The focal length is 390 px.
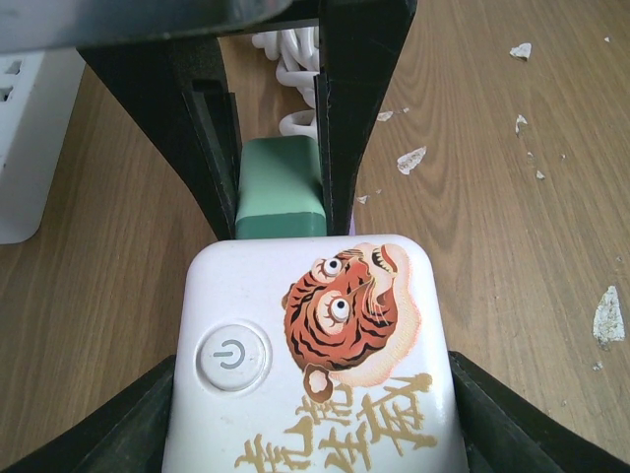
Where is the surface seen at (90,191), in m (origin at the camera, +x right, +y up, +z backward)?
(-0.118, 0.026, -0.202)

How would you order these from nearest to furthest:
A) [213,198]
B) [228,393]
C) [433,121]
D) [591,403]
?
[228,393] → [213,198] → [591,403] → [433,121]

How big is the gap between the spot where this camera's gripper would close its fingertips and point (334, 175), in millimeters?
53

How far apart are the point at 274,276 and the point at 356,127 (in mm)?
43

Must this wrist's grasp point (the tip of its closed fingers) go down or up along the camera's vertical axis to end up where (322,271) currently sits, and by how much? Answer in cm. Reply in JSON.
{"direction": "up", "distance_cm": 2.7}

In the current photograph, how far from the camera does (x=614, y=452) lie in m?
0.148

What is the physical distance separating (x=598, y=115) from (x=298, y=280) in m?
0.238

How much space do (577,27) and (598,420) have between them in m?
0.252

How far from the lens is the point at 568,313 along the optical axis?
0.173 metres

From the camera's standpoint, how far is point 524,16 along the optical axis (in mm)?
267

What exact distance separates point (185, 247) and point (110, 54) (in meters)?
0.115

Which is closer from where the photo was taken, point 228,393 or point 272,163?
point 228,393

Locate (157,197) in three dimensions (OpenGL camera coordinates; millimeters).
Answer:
(-81, 22, -200)

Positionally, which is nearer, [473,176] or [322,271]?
[322,271]

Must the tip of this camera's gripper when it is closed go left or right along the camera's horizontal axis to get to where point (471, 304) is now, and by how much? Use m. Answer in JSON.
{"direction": "right", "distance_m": 0.071}

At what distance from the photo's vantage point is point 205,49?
115 mm

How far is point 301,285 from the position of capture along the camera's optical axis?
0.083 metres

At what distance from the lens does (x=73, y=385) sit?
15.9 centimetres

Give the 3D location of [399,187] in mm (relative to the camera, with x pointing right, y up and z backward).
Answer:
(45, 28, -203)

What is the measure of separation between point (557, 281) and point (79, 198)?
0.791ft

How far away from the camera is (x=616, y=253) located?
18.6cm

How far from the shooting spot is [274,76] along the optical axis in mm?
240

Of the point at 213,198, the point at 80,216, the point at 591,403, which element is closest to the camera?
the point at 213,198

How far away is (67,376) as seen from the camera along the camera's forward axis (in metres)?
0.160

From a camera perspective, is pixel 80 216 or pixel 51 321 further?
pixel 80 216

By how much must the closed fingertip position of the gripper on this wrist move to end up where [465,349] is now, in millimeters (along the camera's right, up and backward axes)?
(65, -13, -70)

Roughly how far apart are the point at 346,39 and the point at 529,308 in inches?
5.81
